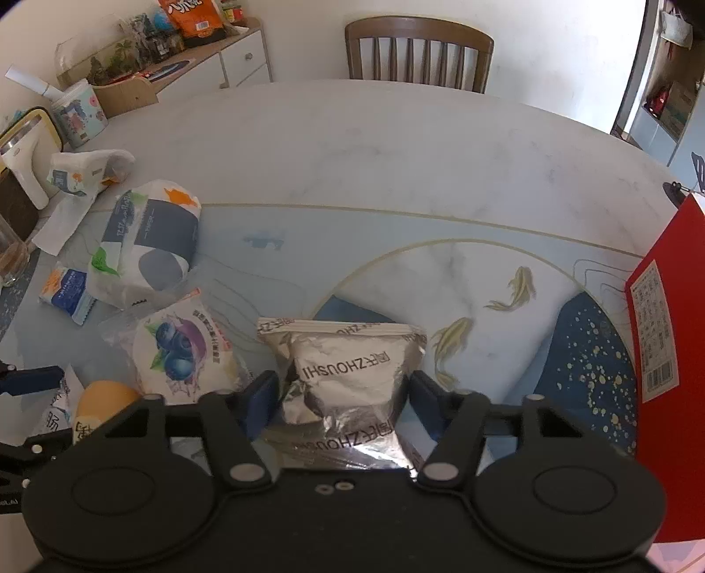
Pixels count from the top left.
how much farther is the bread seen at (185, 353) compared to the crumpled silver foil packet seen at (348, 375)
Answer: 2.6 cm.
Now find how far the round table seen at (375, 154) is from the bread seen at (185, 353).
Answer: My estimate is 25.3 cm.
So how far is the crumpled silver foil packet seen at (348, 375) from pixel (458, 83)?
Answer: Around 108.7 cm.
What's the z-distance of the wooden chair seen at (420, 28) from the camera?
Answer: Its depth is about 71.8 cm.
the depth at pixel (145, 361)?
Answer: Its depth is about 14.9 cm.
